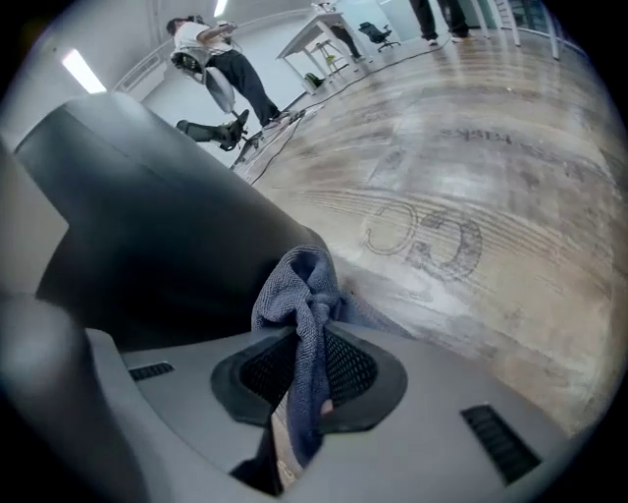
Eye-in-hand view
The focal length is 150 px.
Operator: Tell me the distance between the camera and the surface at 392,246.
Robot: 13.0 centimetres.
Operator: Tell me the distance between the camera and the surface at 390,268.
Robot: 12.3 centimetres.
Operator: Tell me the distance between the camera and the surface at 440,315.
Robot: 8.3 centimetres.
Operator: Tell me the distance between the camera and the surface at 330,223.
Robot: 19.6 centimetres.
Operator: Tell me the distance between the camera and the surface at 425,199.
Robot: 12.4 centimetres.
Operator: Tell me the distance between the camera and the surface at 438,316.
Robot: 8.3 centimetres.
Operator: How far into the scene is the surface at 438,247, counting from the camera?
Robot: 10.2 centimetres.
